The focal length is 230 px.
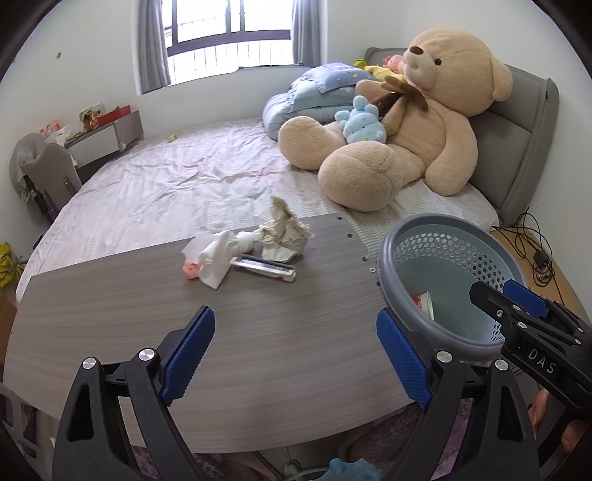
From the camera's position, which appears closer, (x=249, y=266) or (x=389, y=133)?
(x=249, y=266)

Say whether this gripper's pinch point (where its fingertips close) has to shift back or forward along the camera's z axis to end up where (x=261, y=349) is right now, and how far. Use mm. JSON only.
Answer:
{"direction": "forward", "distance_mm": 90}

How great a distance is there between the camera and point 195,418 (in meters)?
0.159

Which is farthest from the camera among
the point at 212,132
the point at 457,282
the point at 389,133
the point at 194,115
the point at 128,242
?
the point at 194,115

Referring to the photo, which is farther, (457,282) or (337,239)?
(457,282)

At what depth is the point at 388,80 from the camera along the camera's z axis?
631 millimetres

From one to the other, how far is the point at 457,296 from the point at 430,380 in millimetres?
443

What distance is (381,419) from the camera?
0.162 m

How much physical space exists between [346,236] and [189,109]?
5.489 feet

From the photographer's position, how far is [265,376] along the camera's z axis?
199 mm

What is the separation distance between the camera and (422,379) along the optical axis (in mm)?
63

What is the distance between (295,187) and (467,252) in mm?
504

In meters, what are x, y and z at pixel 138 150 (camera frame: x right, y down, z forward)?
(-1.042, -0.644, 1.131)

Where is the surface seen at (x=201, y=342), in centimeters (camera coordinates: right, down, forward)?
(-4.6, 4.6, 9.6)

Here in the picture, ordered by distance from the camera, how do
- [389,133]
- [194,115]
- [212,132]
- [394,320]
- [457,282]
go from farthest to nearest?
[194,115]
[212,132]
[389,133]
[457,282]
[394,320]

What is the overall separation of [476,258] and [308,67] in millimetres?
1768

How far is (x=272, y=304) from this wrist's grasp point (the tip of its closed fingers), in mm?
138

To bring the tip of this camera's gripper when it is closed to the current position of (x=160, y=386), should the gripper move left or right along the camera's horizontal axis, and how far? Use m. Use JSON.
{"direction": "left", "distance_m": 0.047}

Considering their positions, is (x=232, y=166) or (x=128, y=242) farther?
(x=232, y=166)

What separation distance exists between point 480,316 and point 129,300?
0.596 metres

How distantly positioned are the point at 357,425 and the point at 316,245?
0.806ft

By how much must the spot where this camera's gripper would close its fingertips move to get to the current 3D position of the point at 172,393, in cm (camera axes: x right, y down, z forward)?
(-4.4, 1.7, -7.1)

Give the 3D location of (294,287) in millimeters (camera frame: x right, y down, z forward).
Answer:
(-2, 49, 280)

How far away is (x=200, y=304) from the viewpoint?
0.259 metres

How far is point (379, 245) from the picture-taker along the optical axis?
0.508m

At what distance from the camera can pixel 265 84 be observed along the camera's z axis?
53.74 inches

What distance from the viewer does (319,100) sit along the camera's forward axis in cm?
90.9
